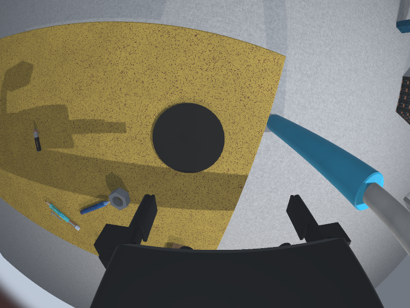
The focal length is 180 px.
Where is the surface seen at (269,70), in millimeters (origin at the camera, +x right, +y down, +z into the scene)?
(86, -110, 216)

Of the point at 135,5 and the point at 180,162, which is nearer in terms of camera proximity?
the point at 180,162

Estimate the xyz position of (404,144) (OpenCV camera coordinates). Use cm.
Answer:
(163.3, -8.2, 86.5)

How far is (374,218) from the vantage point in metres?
1.128

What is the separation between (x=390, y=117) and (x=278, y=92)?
95.3 centimetres

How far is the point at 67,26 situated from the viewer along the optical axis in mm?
189

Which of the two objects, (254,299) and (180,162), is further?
(180,162)

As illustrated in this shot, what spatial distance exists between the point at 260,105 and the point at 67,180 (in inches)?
14.60

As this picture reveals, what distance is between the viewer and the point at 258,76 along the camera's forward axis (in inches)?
8.64

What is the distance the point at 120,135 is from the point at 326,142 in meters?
0.487

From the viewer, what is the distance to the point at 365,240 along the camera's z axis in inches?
48.55

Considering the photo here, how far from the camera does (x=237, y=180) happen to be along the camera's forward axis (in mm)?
274

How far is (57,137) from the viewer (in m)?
0.258

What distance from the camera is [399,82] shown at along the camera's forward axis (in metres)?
0.710

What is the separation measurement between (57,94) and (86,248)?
1.234 ft

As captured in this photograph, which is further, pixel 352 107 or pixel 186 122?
pixel 352 107

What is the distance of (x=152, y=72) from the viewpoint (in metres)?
0.222

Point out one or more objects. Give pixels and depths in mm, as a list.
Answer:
- coaster (188,137): 248 mm
- nut (117,201): 289 mm
- battery (37,139): 253 mm
- pen (94,207): 296 mm
